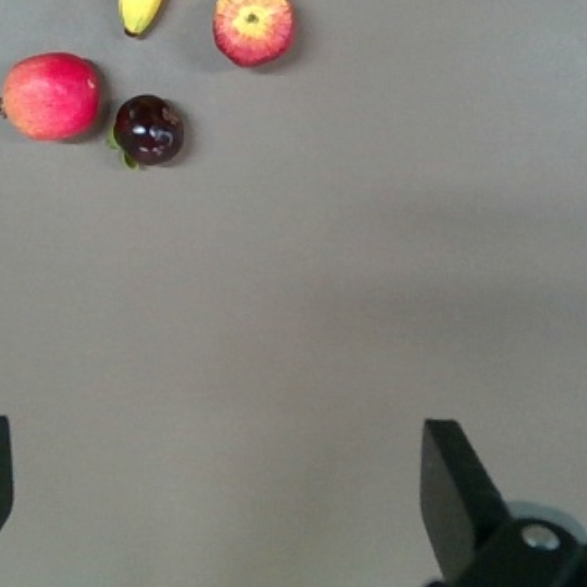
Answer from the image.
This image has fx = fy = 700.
the apple near <254, 22> left-right offset from the fingertips (inches; use signs: + is right) = 0.2
forward distance from the gripper tips along the gripper's pointing direction to the apple near <254, 22> (inches) = 16.3
